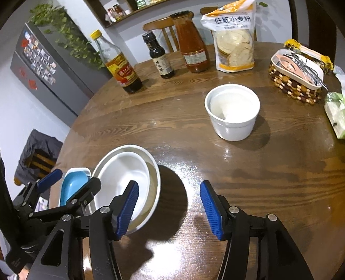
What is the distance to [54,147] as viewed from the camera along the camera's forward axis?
2.563 ft

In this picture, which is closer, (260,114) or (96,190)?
(96,190)

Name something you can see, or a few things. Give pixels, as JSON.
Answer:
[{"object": "white bowl", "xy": [124, 184]}]

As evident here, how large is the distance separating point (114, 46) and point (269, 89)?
41.9 cm

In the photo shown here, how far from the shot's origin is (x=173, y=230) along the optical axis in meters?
0.175

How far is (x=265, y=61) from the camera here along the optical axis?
0.305m

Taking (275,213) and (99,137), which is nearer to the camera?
(275,213)

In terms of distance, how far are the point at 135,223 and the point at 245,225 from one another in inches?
5.26

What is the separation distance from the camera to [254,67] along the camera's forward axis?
30.2cm

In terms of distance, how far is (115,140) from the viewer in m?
0.329

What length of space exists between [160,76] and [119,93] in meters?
0.173

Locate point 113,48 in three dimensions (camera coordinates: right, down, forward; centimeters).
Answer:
(-16.3, -26.3, 30.1)

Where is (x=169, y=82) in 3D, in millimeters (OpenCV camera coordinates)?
(-8, -172, 385)

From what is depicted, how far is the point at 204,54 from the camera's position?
0.311 meters

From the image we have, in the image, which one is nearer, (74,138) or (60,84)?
(74,138)

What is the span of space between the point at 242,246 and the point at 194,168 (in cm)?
17.3

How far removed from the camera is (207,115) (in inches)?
10.56

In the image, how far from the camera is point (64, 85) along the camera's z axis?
3.072 feet
